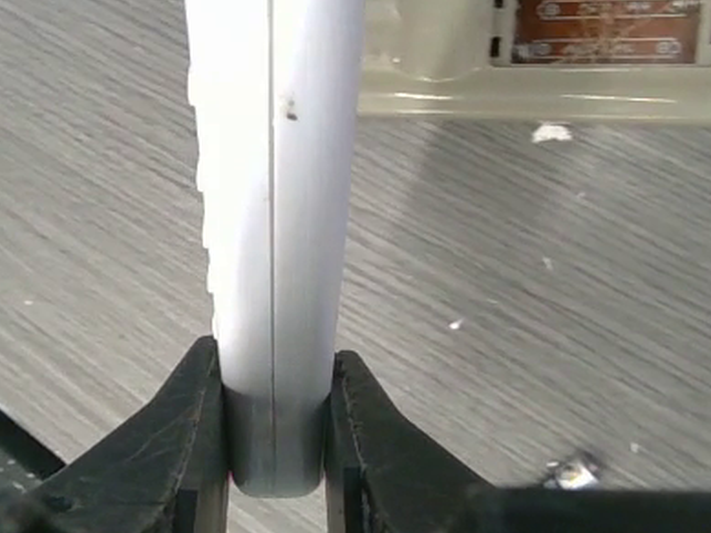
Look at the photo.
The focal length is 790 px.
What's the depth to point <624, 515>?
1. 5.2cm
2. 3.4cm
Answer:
2
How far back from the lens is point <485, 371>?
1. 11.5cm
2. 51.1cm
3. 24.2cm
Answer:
3
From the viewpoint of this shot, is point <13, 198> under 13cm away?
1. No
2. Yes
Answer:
1
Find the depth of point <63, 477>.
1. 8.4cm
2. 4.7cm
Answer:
1
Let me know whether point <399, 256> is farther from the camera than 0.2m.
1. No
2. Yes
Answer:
2
